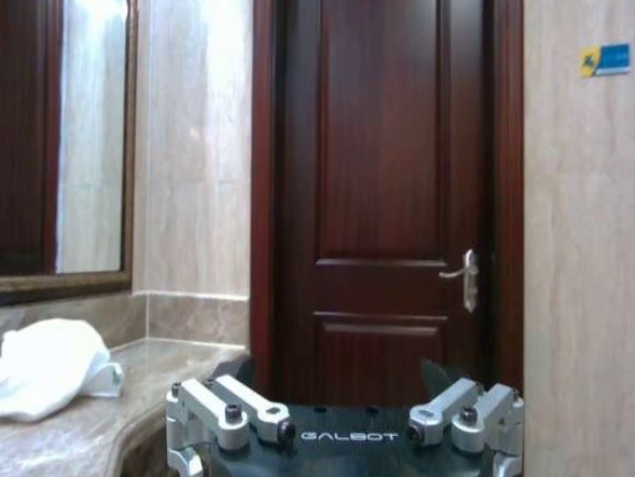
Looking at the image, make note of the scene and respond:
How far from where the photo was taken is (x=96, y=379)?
0.73 metres

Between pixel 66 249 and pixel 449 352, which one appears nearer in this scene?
pixel 449 352

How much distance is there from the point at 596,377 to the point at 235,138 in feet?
4.04

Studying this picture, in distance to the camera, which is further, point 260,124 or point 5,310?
point 260,124

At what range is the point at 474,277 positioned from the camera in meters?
1.12

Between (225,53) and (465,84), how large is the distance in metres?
0.82

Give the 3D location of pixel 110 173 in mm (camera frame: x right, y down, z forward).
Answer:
(-753, -177, 1273)

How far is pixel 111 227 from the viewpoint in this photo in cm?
125.8

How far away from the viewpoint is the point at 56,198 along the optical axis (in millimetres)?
1285

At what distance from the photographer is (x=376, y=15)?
1.23 meters

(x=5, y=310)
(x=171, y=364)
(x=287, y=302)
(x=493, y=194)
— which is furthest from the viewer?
(x=287, y=302)

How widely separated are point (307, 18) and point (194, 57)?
41.5cm

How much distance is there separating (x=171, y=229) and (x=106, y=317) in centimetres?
30.2

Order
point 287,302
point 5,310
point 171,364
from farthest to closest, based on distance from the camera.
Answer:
point 287,302, point 171,364, point 5,310

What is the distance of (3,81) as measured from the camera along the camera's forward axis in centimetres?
144.6

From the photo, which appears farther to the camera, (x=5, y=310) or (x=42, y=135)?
(x=42, y=135)

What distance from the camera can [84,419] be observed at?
0.64 meters

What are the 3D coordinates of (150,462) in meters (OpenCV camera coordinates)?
(-0.344, 0.345, 0.706)

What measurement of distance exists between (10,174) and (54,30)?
48.1 cm

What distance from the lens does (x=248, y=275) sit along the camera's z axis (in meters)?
1.17

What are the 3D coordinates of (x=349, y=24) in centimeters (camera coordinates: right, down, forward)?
(11.3, -56.5, 124.5)

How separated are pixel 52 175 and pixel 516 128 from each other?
1.58 m

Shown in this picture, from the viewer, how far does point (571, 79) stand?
102.0 centimetres
